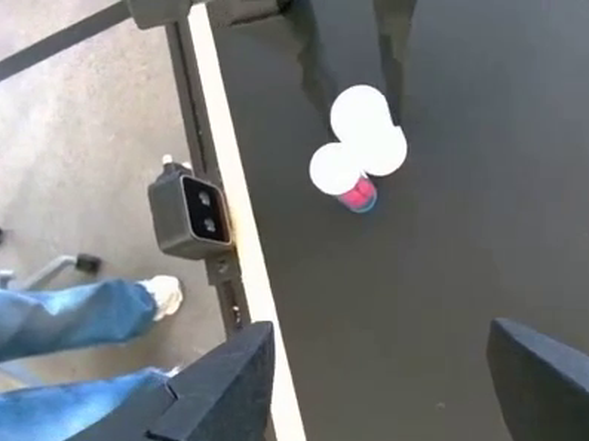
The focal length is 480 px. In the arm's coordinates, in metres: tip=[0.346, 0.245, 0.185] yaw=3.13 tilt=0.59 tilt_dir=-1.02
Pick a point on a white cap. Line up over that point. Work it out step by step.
White cap: at (336, 168)
Going straight down, the gripper lands at: (475, 338)
Gap right in the image ≈ -0.062 m
Gap up in the image ≈ 0.088 m
Image right, in the arm's axes = (cos(yaw), sin(yaw)) = (cos(3.13), sin(3.13)) = (-1.000, 0.012)
Image up, in the arm's axes = (-sin(yaw), cos(yaw)) = (-0.012, -1.000)
Move = gap right × image right + gap up × image up = -0.062 × (-1.000, 0.012) + 0.088 × (-0.012, -1.000) = (0.061, -0.089) m
Goal = tip + move = (0.346, 0.245) + (0.061, -0.089) = (0.407, 0.156) m
Distance to move = √(0.061² + (-0.089)²) = 0.108 m
Lined up before moving (within 0.02 m)? 0.108 ≥ 0.02, so no
